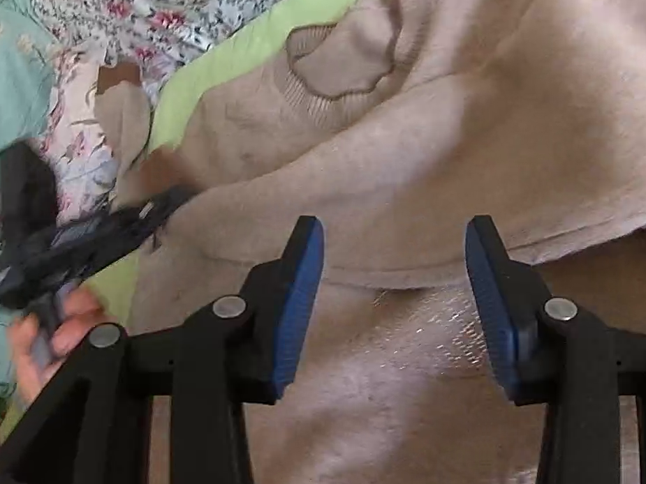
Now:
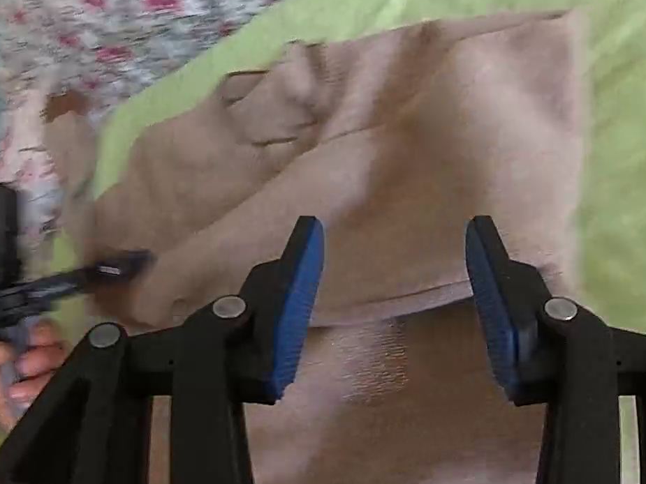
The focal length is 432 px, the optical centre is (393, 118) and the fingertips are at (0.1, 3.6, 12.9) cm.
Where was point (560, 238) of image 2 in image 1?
out of view
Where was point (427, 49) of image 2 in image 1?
out of view
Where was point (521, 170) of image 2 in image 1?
[643, 104]
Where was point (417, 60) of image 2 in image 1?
[504, 1]
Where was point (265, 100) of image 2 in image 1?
[336, 52]
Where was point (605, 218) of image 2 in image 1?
out of view
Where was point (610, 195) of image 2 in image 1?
out of view
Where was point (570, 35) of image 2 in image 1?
out of view
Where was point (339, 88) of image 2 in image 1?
[419, 34]
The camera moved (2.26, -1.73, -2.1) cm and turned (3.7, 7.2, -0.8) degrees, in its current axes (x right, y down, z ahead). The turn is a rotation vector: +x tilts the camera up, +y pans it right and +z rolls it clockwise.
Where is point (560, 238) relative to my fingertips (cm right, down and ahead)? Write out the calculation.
In image 1: out of view, so can't triangulate
Depth ≈ 15.9 cm
Right of the camera ≈ 6.7 cm
Down from the camera ≈ 4.8 cm
From the fingertips = (right, down, depth) - fingertips = (6.7, 4.8, 15.9) - (0.1, 3.6, 12.9) = (6.6, 1.2, 3.0) cm
Is that point where the fingertips would close? no
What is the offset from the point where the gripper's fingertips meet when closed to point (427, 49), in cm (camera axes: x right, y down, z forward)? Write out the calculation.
In image 1: out of view, so can't triangulate
Depth ≈ 29.2 cm
Right of the camera = (x - centre x) * depth / focal length = (427 - 393) * 29.2 / 432 = 2.3 cm
Down from the camera = (y - centre y) * depth / focal length = (49 - 118) * 29.2 / 432 = -4.7 cm
From the fingertips = (right, down, depth) - fingertips = (2.3, -4.7, 29.2) - (0.1, 3.6, 12.9) = (2.2, -8.3, 16.3) cm
Is that point where the fingertips would close? no
